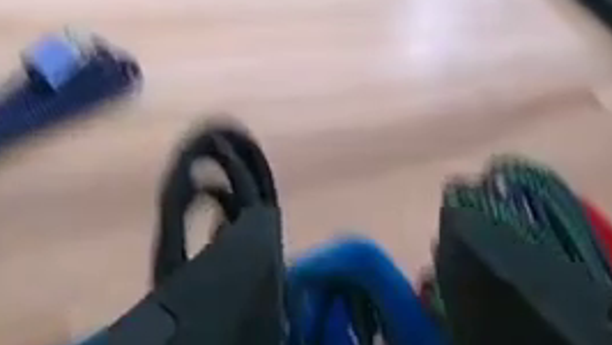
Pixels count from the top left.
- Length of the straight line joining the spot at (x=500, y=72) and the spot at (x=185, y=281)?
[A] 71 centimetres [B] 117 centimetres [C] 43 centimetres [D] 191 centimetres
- C
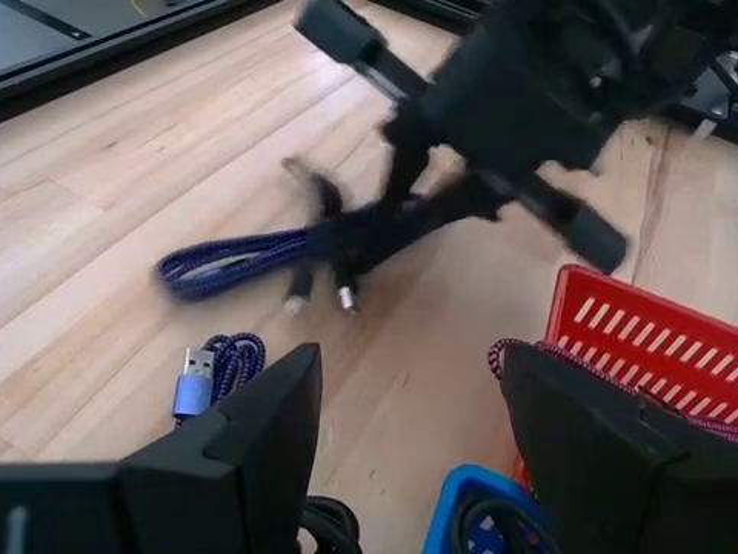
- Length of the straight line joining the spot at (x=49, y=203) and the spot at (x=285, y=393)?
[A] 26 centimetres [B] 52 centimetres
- A
